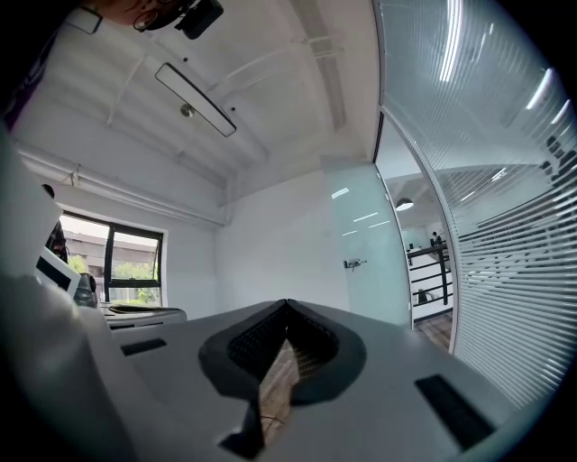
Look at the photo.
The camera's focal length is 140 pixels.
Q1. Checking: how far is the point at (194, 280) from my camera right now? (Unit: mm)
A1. approx. 2166 millimeters

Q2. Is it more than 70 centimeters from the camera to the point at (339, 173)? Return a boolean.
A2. true

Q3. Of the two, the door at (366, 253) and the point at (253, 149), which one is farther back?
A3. the point at (253, 149)

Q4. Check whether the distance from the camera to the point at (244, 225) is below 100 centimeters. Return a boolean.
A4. false

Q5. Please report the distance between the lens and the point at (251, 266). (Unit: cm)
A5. approx. 227.5 centimeters

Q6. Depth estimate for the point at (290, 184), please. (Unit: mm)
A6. approx. 2275 millimeters

